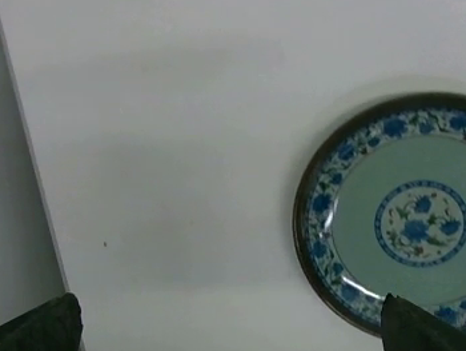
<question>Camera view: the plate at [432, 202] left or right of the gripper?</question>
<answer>Right.</answer>
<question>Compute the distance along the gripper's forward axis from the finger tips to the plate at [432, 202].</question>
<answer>Approx. 12.7cm.</answer>
